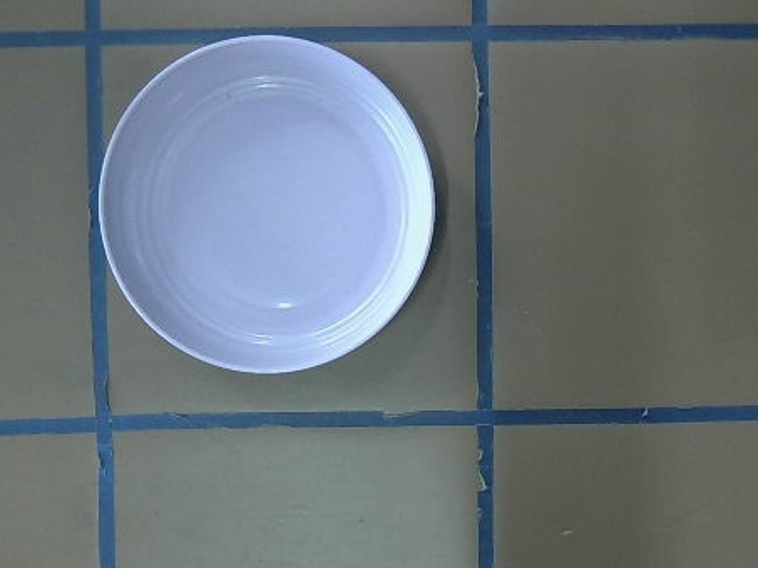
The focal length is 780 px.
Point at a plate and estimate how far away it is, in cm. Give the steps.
Position in the image: (268, 183)
Endpoints: (266, 36), (266, 372)
Size in pixels = 372 - 36 = 336 px
Real size ≈ 20.2 cm
Depth = focal length * real size / size in pixels = 780 * 20.2 / 336 = 46.9 cm
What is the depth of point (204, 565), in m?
0.502
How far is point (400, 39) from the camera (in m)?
0.489
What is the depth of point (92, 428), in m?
0.498
